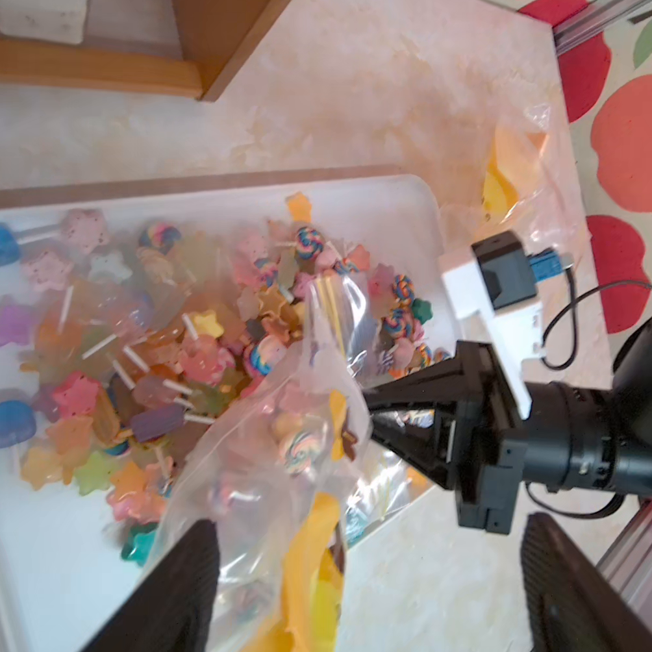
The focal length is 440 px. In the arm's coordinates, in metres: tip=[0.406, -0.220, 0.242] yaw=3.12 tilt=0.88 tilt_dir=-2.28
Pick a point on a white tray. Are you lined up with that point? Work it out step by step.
White tray: pixel (62, 580)
Spot straight below the gripper: (153, 435)
Gap right in the image ≈ -0.035 m
Gap up in the image ≈ -0.072 m
Image right, in the arm's axes = (cos(yaw), sin(yaw)) = (cos(3.12), sin(3.12)) = (-1.000, 0.022)
Image up, in the arm's axes = (-sin(yaw), cos(yaw)) = (-0.022, -1.000)
Move = gap right · image right + gap up · image up = -0.035 · (-1.000, 0.022) + (-0.072) · (-0.022, -1.000) = (0.037, 0.071) m
Goal = tip + move = (0.406, -0.220) + (0.037, 0.071) = (0.443, -0.149) m
Distance to move = √(0.037² + 0.071²) = 0.080 m
Lined up (within 0.02 m)? 0.080 ≥ 0.02, so no
